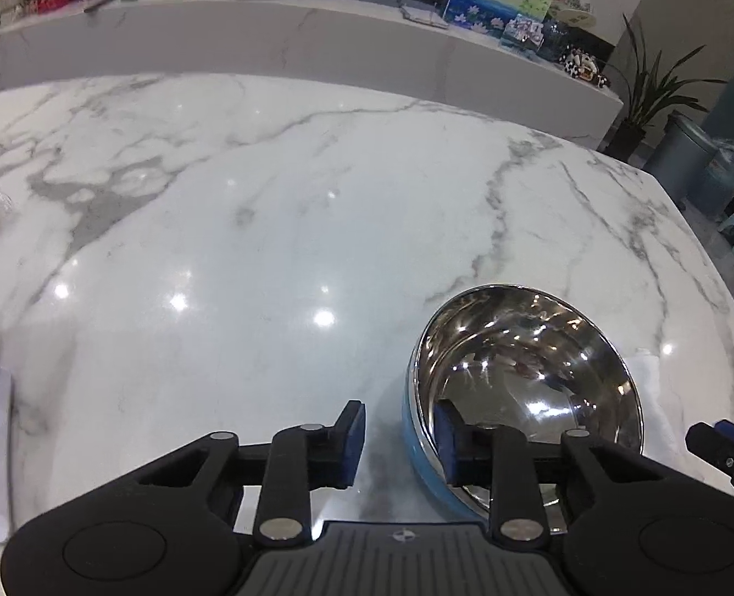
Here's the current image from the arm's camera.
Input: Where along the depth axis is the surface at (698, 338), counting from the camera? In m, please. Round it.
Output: 0.32 m
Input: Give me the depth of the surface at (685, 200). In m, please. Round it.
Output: 1.55 m
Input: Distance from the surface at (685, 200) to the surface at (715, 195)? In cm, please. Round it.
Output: 18 cm
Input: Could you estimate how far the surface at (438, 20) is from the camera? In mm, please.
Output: 1187 mm
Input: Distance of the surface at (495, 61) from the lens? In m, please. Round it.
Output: 1.18 m
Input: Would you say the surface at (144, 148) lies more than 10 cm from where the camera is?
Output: yes
